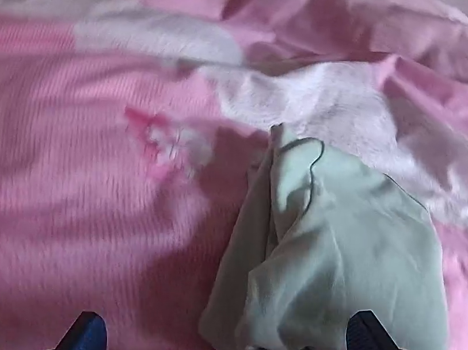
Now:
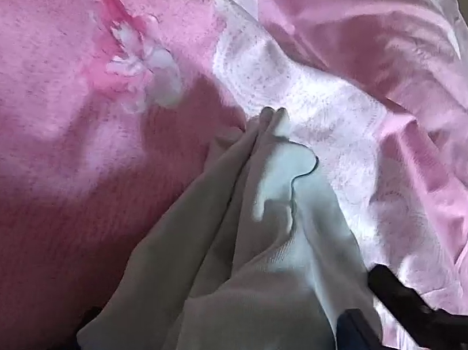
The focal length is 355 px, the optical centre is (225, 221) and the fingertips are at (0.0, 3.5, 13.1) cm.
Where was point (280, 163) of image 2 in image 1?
[292, 163]
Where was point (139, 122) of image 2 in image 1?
[195, 183]
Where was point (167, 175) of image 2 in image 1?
[227, 205]
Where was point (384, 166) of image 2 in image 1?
[394, 106]
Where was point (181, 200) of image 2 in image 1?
[240, 217]
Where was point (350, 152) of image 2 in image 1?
[360, 112]
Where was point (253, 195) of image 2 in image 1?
[276, 196]
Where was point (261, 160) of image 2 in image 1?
[276, 170]
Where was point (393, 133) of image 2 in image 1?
[388, 77]
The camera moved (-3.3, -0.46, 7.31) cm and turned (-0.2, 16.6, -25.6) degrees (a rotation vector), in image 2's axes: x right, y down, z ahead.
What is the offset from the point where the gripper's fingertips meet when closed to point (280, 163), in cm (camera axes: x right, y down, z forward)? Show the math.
Same point in image 1: (292, 163)
Lens distortion: small
Corrected for the turn = (292, 163) rotated by (0.2, -16.6, 25.6) degrees = (210, 175)
Disparity in x = 210 − 280 = -70 px
Pixels from centre = 210 − 225 = -15 px
Depth = (focal length × move right − pixels from centre × move ahead) ÷ disparity = (355 × (-3.3) − (-15) × 7.31) ÷ (-70) = (-1171.5 − (-109.65)) ÷ (-70) = -1061.85 ÷ (-70) = 15.2 cm
Right of the camera = (x − centre x) × depth ÷ focal length = (280 − 225) × 15.2 ÷ 355 = 2.4 cm
Down from the camera = (y − centre y) × depth ÷ focal length = (163 − 221) × 15.2 ÷ 355 = -2.5 cm
From the fingertips = (right, down, depth) − fingertips = (2.4, -2.5, 15.2) − (0.0, 3.5, 13.1) = (2.4, -6.0, 2.1) cm
Is that point where the fingertips would close? no
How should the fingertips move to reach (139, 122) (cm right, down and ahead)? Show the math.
Same point in image 1: (195, 183)
Lens distortion: too large to triangulate
Depth ≈ 13.0 cm
Right of the camera ≈ -3.3 cm
Down from the camera ≈ -3.8 cm
From the fingertips = (right, down, depth) − fingertips = (-3.3, -3.8, 13.0) − (0.0, 3.5, 13.1) = (-3.3, -7.3, -0.1) cm
Is that point where the fingertips would close? no
